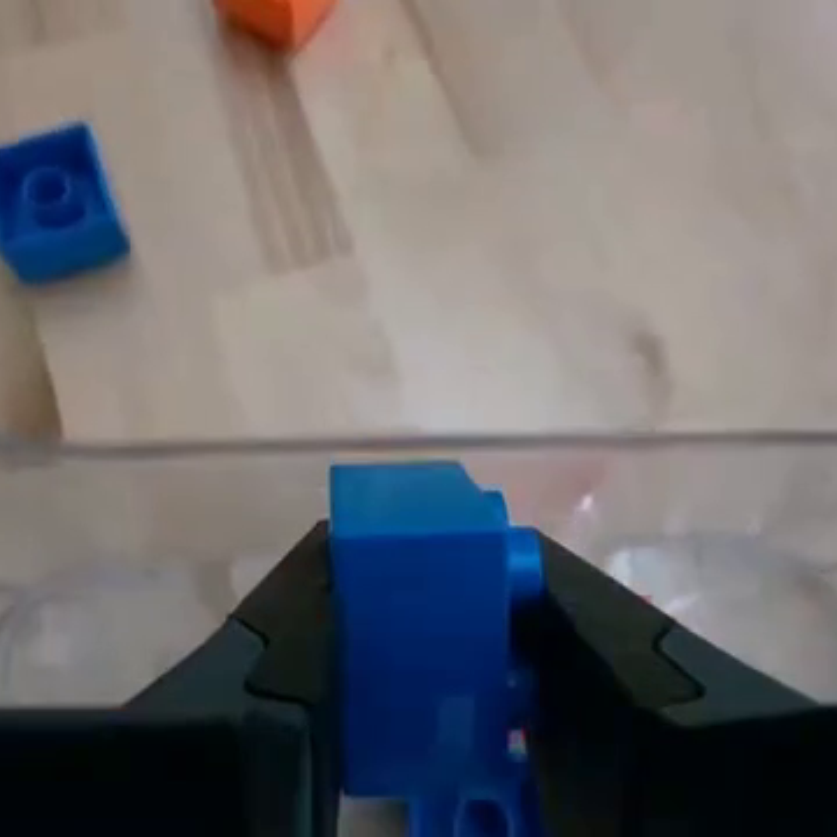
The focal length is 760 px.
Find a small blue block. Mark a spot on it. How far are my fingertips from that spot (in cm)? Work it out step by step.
Where the fingertips would meet: pixel (431, 551), depth: about 10.9 cm
Small blue block: pixel (45, 187), depth: about 20.7 cm
Ahead = object depth - fingertip depth = 20.7 - 10.9 = 9.8 cm
Right of the fingertips: about -9.7 cm
Down from the fingertips: about -8.3 cm
Straight-line distance = sqrt(ahead^2 + right^2 + down^2) = sqrt(9.8^2 + (-9.7)^2 + (-8.3)^2) = 16.1 cm
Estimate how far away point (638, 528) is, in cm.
20.6
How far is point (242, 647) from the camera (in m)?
0.07
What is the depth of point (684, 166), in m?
0.24
